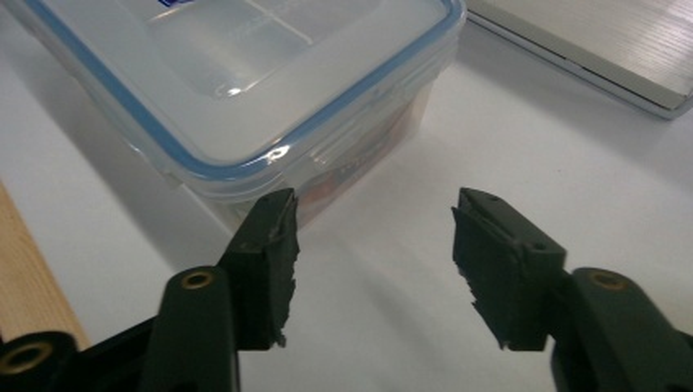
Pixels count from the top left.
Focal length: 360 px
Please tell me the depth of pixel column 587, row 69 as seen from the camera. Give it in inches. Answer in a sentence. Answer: The z-distance from the camera to pixel column 587, row 69 is 8.1 in.
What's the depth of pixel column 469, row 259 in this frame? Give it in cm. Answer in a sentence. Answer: In camera coordinates, pixel column 469, row 259 has a depth of 9.0 cm.
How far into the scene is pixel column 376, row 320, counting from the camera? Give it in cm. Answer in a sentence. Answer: Seen from the camera, pixel column 376, row 320 lies at a depth of 14.3 cm.
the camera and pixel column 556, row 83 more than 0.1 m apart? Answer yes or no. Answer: yes
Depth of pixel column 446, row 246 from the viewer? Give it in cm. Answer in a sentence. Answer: Pixel column 446, row 246 has a depth from the camera of 15.9 cm.
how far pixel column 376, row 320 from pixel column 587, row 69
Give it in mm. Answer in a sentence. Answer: The segment joining pixel column 376, row 320 and pixel column 587, row 69 has a length of 190 mm.
